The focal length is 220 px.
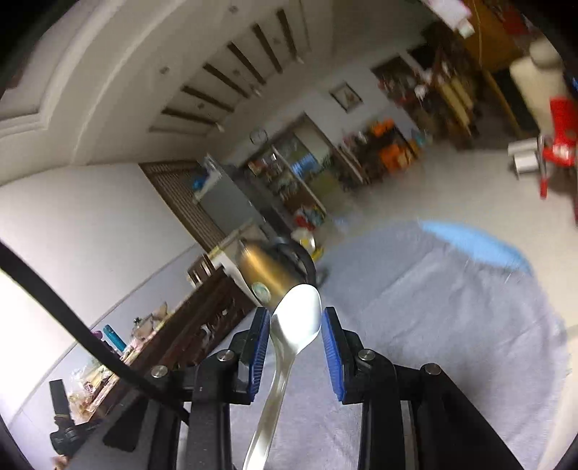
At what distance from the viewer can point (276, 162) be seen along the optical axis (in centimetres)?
450.3

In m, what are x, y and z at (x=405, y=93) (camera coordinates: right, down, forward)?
(2.350, -3.369, 3.283)

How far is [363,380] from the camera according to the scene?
0.072 m

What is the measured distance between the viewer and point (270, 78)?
119.06 inches

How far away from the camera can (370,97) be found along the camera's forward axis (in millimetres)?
3501

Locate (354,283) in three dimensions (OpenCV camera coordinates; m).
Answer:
(0.137, 0.064, 0.480)

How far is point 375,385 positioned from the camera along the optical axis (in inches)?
2.56

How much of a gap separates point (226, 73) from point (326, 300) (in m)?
3.277

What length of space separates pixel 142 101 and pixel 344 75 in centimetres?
385.5

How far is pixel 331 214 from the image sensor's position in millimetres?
4211

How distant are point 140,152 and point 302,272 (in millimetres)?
3060

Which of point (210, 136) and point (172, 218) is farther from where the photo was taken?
point (210, 136)

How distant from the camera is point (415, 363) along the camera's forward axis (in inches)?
8.57

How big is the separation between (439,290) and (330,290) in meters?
0.291

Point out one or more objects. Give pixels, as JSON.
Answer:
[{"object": "red plastic chair", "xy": [559, 133]}]

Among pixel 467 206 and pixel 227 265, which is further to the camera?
pixel 227 265

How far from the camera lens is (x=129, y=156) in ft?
6.959

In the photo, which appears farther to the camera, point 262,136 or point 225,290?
point 262,136
